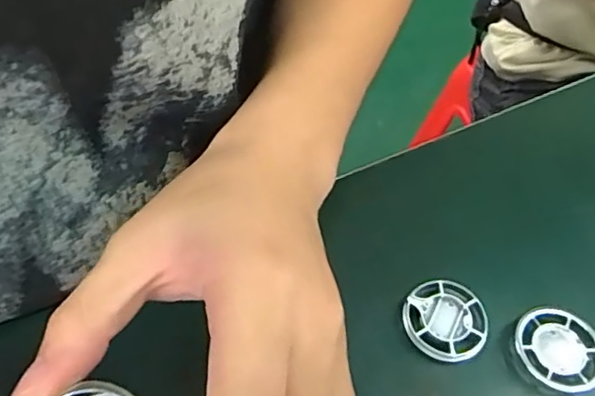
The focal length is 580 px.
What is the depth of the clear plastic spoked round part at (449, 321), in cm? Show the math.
Edges: (401, 320), (488, 320)
Real span ≈ 4.3 cm
Span in the image = 488 - 401 = 87 px
Depth = focal length * real span / span in the image = 580 * 4.3 / 87 = 28.7 cm
